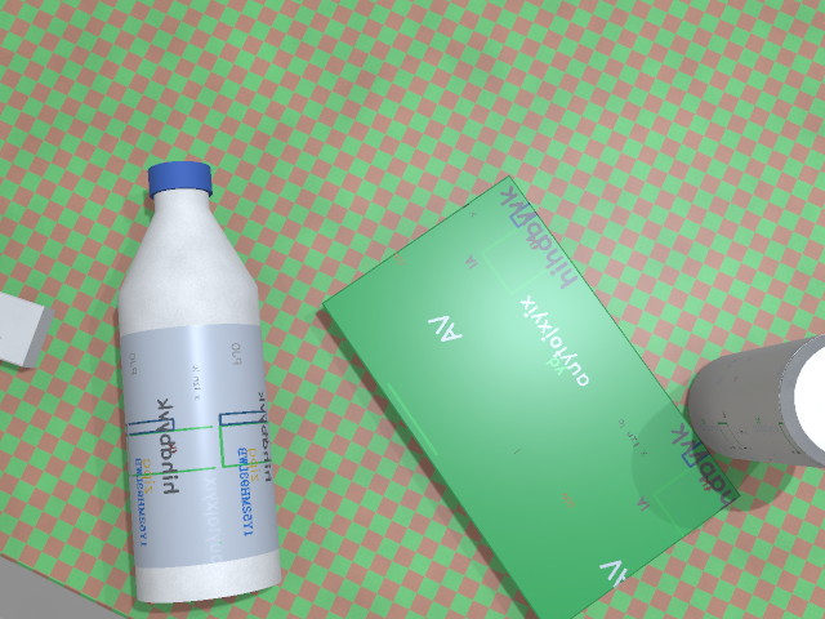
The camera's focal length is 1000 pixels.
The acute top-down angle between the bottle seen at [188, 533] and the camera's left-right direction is 84°.
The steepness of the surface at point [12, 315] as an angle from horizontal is 0°.
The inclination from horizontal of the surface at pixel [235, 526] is 35°.
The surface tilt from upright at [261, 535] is 31°.
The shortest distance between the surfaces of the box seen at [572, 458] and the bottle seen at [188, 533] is 3 centimetres.
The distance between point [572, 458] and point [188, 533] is 18 centimetres.
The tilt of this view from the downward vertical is 7°.
